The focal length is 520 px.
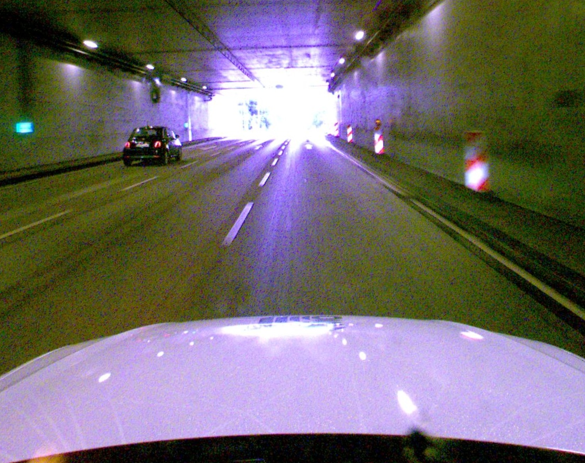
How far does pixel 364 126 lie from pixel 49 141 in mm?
15346

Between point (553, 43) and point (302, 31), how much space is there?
14930 mm

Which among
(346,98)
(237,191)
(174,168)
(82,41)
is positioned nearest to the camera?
(237,191)

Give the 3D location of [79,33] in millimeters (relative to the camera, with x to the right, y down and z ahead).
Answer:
(-7854, -7121, 17943)

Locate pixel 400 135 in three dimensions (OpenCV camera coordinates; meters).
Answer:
(3.66, -3.20, 17.11)

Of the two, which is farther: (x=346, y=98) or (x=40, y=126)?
(x=346, y=98)

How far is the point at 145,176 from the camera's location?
15.2m

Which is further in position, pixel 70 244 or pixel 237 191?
pixel 237 191

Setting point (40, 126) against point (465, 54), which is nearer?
point (465, 54)

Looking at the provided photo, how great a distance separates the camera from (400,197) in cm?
990

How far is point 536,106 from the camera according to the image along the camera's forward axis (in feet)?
23.8

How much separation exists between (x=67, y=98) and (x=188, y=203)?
1279 cm

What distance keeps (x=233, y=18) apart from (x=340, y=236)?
12.6m

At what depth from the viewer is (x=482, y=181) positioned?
9.34 m

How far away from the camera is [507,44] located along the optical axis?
7924 millimetres

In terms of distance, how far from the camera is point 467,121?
33.8 feet

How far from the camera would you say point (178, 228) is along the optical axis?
7.78m

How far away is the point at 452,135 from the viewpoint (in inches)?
450

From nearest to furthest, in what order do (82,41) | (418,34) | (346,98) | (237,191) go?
(237,191) → (418,34) → (82,41) → (346,98)

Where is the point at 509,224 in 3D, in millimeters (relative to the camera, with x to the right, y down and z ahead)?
(2691, -106, 6492)

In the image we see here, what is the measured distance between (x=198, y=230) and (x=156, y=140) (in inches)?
478

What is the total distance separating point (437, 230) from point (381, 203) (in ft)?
7.65

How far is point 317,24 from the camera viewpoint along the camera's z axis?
1865cm
